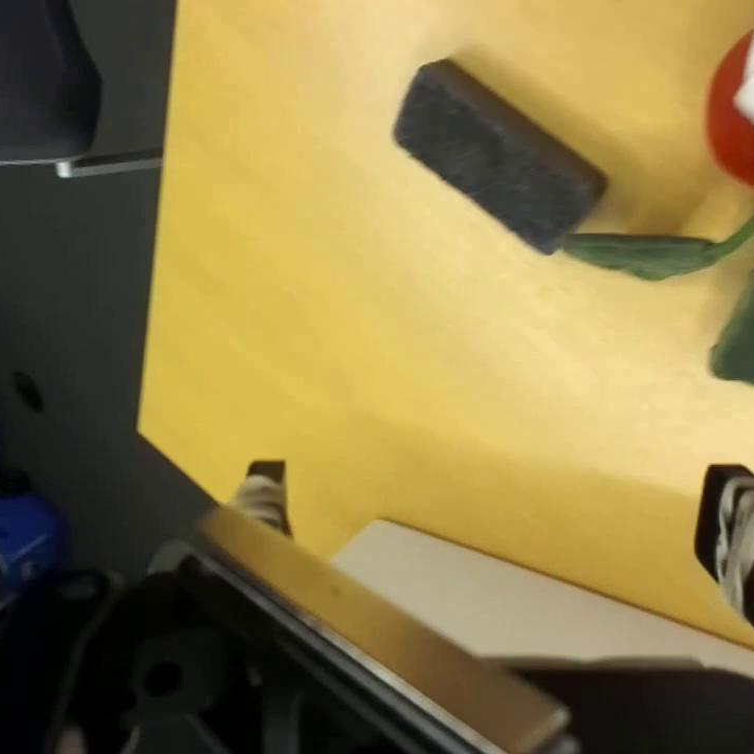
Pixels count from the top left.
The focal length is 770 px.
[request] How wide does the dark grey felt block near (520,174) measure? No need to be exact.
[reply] Something like 2 inches.
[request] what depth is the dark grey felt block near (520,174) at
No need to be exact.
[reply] I'd estimate 17 inches.
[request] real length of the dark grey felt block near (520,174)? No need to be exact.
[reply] About 5 inches.
